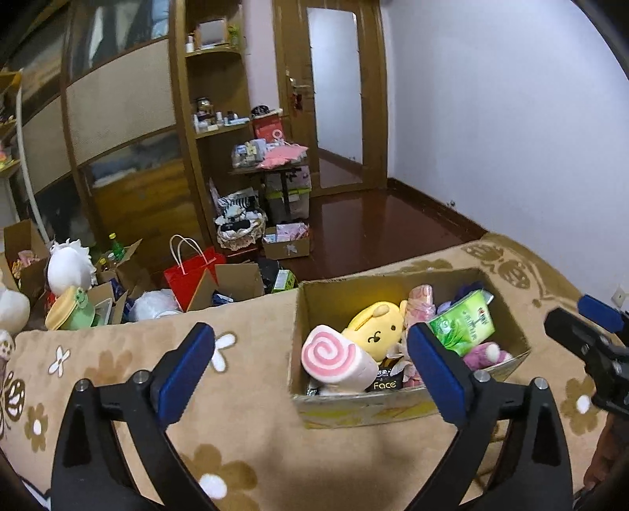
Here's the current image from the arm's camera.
Find the distance between the spot at pixel (499, 237) and the camera. Answer: 0.56m
Which one's nearer, the spot at pixel (326, 255) or the spot at pixel (291, 152)? Answer: The spot at pixel (291, 152)
How far from the camera would you say the spot at pixel (333, 110) is? Answer: 1.68m
